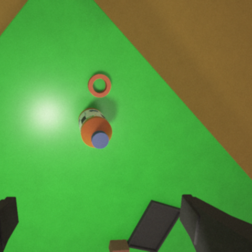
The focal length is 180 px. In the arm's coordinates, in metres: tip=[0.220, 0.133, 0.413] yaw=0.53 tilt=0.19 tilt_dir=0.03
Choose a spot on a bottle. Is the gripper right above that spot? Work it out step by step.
Bottle: at (94, 128)
Going straight down, the gripper lands at: (75, 103)
Error right in the picture ≈ 0.029 m
Error up in the picture ≈ -0.026 m
Picture right, in the arm's axes = (cos(yaw), sin(yaw)) = (cos(0.53), sin(0.53)) = (0.863, 0.506)
Picture up, in the arm's axes = (-sin(yaw), cos(yaw)) = (-0.506, 0.863)
Move = error right · picture right + error up · picture up = 0.029 · (0.863, 0.506) + (-0.026) · (-0.506, 0.863) = (0.038, -0.008) m
Target = tip + move = (0.220, 0.133) + (0.038, -0.008) = (0.258, 0.125) m
Distance to move = √(0.038² + (-0.008)²) = 0.039 m
Lined up (within 0.02 m)? 0.039 ≥ 0.02, so no
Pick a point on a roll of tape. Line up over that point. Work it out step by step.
Roll of tape: at (106, 86)
Going straight down, the gripper lands at: (75, 103)
Error right in the picture ≈ 0.070 m
Error up in the picture ≈ 0.039 m
Picture right, in the arm's axes = (cos(yaw), sin(yaw)) = (cos(0.53), sin(0.53)) = (0.863, 0.506)
Picture up, in the arm's axes = (-sin(yaw), cos(yaw)) = (-0.506, 0.863)
Move = error right · picture right + error up · picture up = 0.070 · (0.863, 0.506) + 0.039 · (-0.506, 0.863) = (0.041, 0.069) m
Target = tip + move = (0.220, 0.133) + (0.041, 0.069) = (0.261, 0.202) m
Distance to move = √(0.041² + 0.069²) = 0.080 m
Already lined up (within 0.02 m)? 0.080 ≥ 0.02, so no
